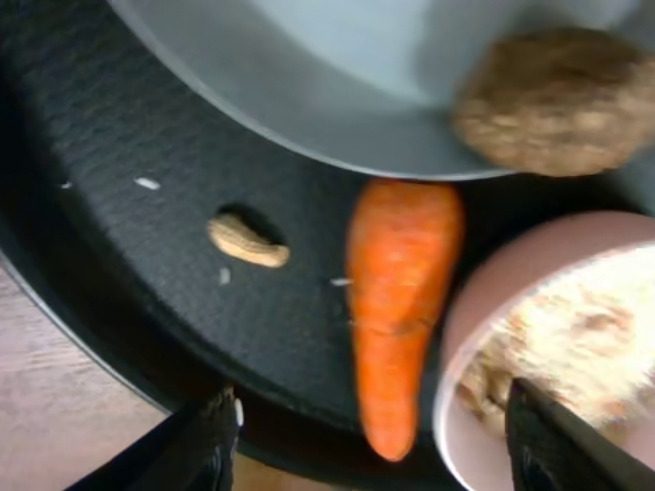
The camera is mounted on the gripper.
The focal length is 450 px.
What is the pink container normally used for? It is normally used for holding food.
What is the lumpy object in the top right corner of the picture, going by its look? A brown, rounded, potato-like object
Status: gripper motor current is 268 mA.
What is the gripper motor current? The gripper motor current is 268 mA.
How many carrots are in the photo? There is one carrot.
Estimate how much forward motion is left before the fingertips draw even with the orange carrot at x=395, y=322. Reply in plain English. About 46 millimetres.
